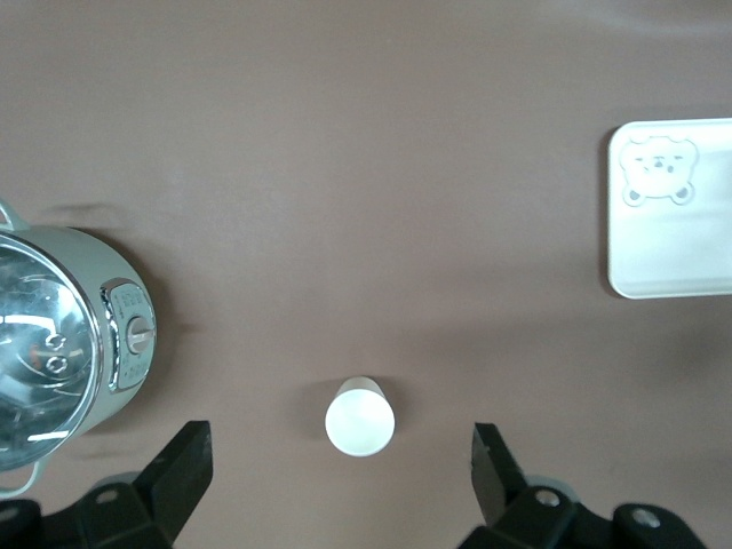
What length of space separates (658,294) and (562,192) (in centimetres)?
18.3

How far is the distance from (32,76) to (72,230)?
197 millimetres

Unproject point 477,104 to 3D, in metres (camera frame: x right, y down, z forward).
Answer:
(0.134, -0.218, 0.549)

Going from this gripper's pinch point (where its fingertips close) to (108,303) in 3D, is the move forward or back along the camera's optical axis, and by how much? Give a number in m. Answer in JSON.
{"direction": "forward", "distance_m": 0.287}

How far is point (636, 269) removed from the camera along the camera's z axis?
0.567 m

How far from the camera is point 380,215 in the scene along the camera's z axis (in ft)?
1.831

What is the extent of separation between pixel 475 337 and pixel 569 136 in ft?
0.922

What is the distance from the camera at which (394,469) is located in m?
0.587

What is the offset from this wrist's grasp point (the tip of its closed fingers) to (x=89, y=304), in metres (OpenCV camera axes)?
(-0.263, -0.038, 0.265)

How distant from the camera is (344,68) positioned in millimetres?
541

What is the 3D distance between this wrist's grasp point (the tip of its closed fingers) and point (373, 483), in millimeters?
473

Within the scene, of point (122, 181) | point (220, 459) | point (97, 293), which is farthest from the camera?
point (220, 459)

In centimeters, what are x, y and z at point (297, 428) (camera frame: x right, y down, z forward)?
(-9.4, 19.5, 58.0)

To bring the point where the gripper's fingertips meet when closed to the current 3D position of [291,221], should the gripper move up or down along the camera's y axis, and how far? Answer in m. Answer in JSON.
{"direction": "up", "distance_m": 0.135}

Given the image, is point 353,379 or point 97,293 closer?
point 97,293

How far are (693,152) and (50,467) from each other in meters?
0.924

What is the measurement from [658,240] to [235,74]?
573 millimetres

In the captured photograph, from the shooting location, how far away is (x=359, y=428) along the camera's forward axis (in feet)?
1.604

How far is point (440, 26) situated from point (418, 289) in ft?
1.068

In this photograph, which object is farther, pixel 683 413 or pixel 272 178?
pixel 683 413

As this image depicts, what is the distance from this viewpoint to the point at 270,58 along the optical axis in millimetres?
537

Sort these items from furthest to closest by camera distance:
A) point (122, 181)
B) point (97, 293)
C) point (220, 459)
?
point (220, 459), point (122, 181), point (97, 293)

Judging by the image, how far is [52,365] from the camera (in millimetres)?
470

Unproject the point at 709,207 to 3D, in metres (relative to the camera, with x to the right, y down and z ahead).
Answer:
(0.438, -0.093, 0.565)

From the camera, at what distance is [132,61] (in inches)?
20.97

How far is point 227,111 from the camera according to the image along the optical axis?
541mm
